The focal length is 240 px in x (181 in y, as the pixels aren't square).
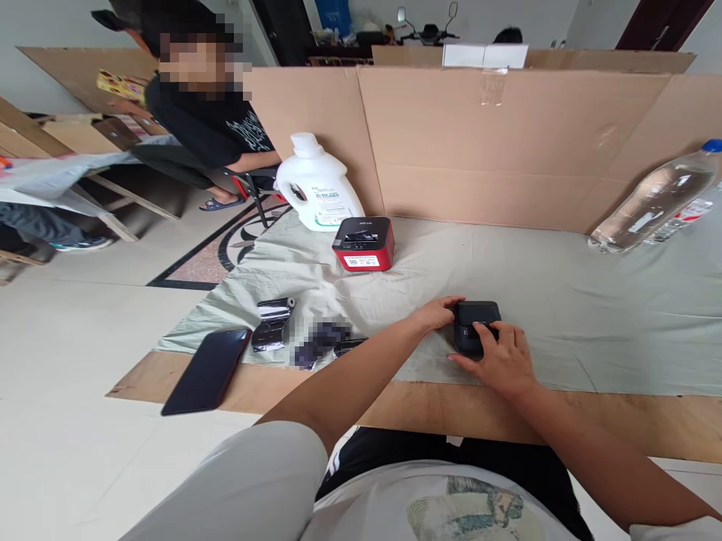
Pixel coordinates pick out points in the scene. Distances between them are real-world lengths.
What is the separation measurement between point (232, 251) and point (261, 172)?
2.110 ft

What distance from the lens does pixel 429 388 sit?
1.217 ft

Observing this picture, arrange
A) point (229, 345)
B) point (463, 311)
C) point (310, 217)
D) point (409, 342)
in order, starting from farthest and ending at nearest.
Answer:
point (310, 217) → point (229, 345) → point (463, 311) → point (409, 342)

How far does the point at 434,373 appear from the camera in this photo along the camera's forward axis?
0.386 meters

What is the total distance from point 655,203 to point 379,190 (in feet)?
2.173

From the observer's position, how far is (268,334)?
520 mm

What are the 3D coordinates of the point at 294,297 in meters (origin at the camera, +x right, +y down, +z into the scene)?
(-0.136, 0.078, 0.591)

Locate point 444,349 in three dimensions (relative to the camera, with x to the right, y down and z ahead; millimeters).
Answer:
(154, 193, 407)

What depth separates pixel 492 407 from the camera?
0.323m

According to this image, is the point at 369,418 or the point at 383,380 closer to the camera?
the point at 383,380

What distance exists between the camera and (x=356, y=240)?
0.555m

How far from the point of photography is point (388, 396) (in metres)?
0.377

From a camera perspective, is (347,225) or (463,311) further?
(347,225)

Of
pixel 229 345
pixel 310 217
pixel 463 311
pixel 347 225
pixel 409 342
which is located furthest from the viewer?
pixel 310 217

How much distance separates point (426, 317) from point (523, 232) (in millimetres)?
499

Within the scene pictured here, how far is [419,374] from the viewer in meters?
0.392

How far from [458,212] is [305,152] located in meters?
0.424

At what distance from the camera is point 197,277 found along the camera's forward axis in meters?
1.591

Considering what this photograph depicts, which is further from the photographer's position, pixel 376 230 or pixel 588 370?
pixel 376 230

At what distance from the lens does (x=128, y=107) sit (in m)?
1.504

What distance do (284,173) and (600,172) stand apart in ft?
2.360

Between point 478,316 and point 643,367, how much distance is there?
32.9 cm

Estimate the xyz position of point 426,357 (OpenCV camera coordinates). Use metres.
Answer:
(0.118, 0.207, 0.405)
